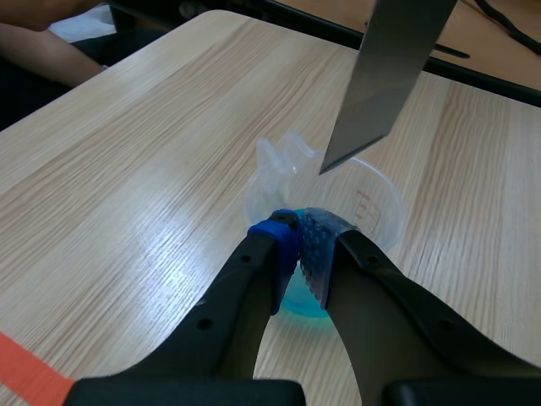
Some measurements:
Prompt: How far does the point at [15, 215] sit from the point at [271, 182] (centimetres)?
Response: The point at [271, 182] and the point at [15, 215] are 22.0cm apart.

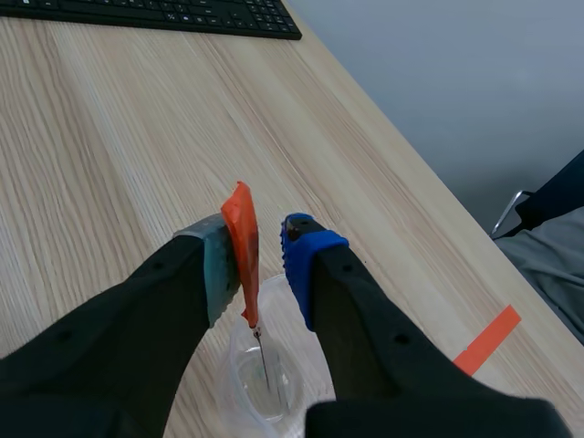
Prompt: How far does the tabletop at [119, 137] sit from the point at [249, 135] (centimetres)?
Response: The point at [249, 135] and the tabletop at [119, 137] are 13.1cm apart.

